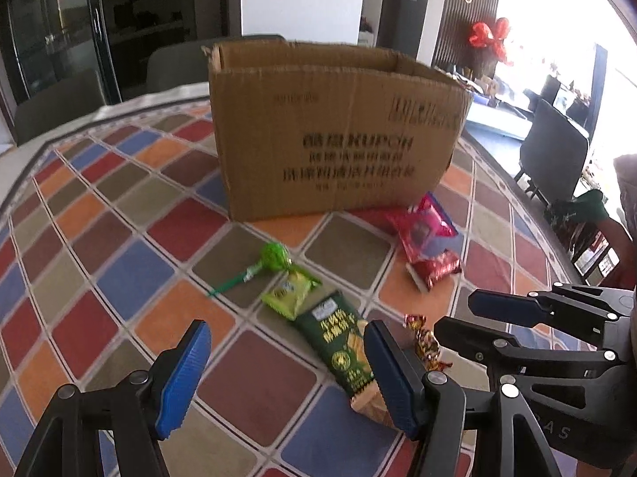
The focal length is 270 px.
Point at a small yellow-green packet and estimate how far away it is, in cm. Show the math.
Position in the image: (286, 299)
Endpoints: (276, 311), (302, 274)
Size in the image = √((302 - 276)² + (311 - 274)²) = 45 px
Physical size ≈ 3.6 cm
Distance from the camera = focal length · physical size / size in the image = 270 · 3.6 / 45 = 21.6 cm
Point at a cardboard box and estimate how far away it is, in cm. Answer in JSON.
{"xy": [318, 127], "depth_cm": 18.8}
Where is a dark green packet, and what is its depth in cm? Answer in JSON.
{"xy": [330, 329], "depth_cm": 19.0}
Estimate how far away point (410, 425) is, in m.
0.06
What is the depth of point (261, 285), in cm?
22.4
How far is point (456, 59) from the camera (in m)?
1.64
